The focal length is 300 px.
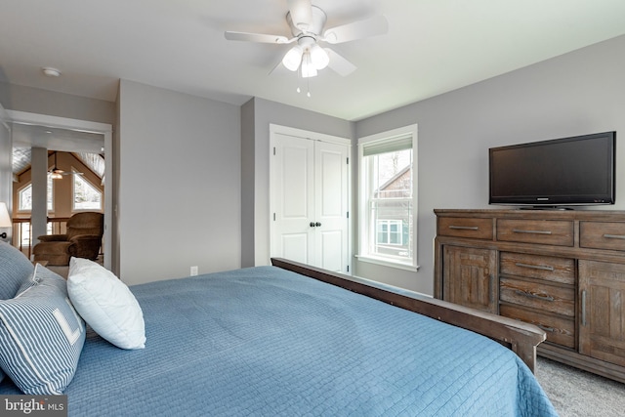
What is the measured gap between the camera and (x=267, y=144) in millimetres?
3611

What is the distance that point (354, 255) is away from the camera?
14.8 ft

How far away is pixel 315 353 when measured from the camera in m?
1.00

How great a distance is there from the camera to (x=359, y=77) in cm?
301

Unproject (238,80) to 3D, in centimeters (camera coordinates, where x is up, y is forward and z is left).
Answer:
(132, 308, 76)

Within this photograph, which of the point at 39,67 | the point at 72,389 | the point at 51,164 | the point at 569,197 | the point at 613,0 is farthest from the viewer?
the point at 51,164

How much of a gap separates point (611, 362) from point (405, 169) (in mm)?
2638

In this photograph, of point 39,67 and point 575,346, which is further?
point 39,67

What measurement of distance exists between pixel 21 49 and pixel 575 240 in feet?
14.6

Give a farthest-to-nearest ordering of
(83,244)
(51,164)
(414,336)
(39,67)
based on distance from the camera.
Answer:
(51,164)
(83,244)
(39,67)
(414,336)

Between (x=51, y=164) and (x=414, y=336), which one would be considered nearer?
(x=414, y=336)

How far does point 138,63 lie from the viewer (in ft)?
8.87

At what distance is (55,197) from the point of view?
30.1 ft

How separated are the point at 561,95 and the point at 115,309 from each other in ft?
11.4

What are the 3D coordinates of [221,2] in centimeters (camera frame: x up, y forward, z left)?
(132, 191, 58)

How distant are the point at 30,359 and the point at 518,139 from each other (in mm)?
3536

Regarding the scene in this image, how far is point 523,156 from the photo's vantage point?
102 inches

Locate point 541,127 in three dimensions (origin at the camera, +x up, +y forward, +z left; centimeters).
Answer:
(73, 269, -207)

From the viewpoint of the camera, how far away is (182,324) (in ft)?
4.09

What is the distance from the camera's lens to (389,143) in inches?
161

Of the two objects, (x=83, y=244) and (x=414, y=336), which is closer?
(x=414, y=336)

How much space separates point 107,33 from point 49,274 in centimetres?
195

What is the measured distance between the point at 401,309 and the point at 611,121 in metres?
2.37
